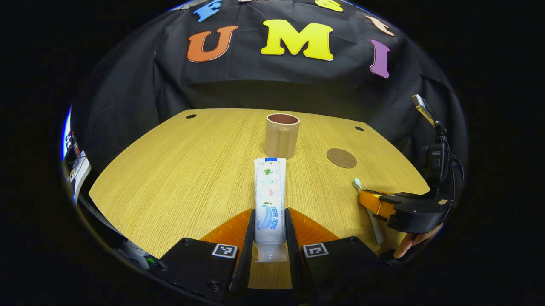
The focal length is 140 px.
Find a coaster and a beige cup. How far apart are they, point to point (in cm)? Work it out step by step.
Coaster: at (341, 157), depth ≈ 34.3 cm
Beige cup: at (282, 135), depth ≈ 26.4 cm
Gap in the image plane ≈ 18.2 cm
Depth gap = 34.3 - 26.4 = 7.9 cm
Straight-line distance = √(gap in the image plane² + depth gap²) = √(18.2² + 7.9²) = 19.8 cm
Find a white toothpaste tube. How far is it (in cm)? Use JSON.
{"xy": [269, 187], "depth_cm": 14.4}
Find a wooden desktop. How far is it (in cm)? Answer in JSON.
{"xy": [182, 170], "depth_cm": 26.1}
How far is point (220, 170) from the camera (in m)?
0.275
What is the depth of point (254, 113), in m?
0.598
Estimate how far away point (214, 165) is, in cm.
28.6
